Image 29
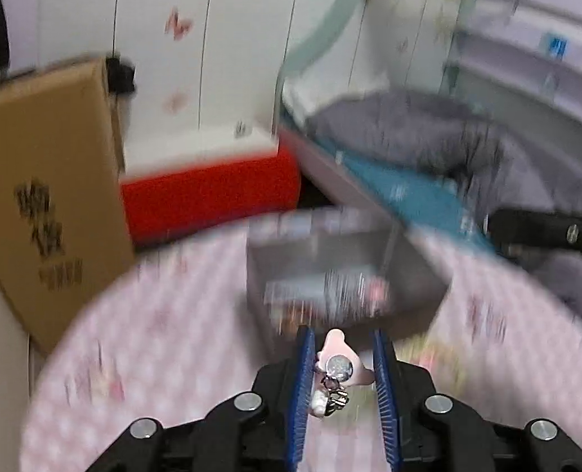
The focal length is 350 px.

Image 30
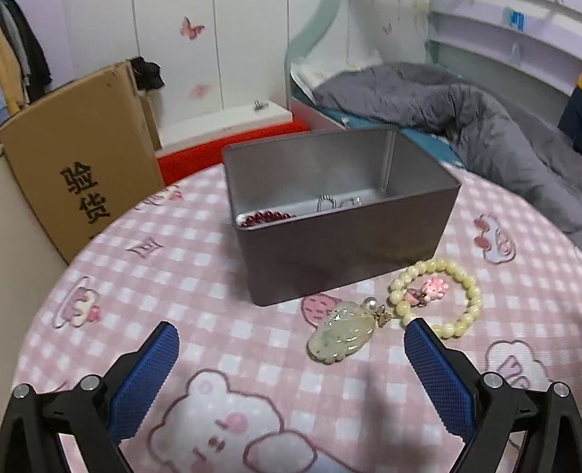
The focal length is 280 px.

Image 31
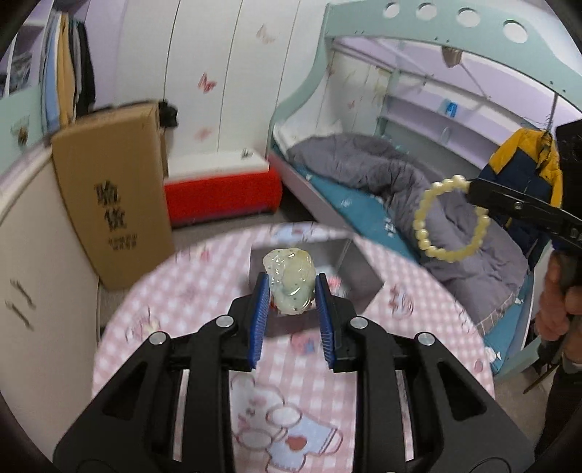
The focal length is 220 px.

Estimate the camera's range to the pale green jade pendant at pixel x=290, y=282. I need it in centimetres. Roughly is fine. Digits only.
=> 12
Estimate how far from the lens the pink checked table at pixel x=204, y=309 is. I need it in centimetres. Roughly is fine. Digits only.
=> 25
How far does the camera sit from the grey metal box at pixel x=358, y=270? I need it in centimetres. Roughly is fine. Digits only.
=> 29
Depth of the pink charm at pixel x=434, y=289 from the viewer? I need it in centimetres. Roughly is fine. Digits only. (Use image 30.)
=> 17
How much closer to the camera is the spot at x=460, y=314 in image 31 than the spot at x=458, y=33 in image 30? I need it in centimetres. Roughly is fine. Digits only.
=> 100
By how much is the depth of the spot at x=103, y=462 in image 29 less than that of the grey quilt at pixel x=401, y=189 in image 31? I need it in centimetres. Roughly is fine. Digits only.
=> 100
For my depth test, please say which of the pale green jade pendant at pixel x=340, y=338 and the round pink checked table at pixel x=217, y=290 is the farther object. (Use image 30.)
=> round pink checked table
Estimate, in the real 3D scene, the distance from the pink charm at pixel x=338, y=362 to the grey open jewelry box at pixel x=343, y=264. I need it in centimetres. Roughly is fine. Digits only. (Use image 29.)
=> 21
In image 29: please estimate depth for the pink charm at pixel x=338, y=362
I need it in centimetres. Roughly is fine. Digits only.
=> 12
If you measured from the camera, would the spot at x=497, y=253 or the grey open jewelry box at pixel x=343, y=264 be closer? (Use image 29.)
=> grey open jewelry box at pixel x=343, y=264
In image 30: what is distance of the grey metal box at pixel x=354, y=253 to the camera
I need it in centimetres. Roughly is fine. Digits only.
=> 17
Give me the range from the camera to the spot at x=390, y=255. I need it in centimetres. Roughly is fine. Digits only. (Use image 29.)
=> 33
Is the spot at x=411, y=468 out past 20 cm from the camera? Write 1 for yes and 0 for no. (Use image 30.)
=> 0
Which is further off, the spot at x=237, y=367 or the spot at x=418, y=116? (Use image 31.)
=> spot at x=418, y=116
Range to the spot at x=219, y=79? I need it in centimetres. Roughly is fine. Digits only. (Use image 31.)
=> 115
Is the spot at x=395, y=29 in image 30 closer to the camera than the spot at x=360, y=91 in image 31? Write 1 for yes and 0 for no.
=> 1
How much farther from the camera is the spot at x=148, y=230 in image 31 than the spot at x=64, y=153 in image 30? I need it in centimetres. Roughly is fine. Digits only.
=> 23
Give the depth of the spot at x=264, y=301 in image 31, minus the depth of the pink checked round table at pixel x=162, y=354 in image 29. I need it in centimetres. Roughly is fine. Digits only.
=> -15
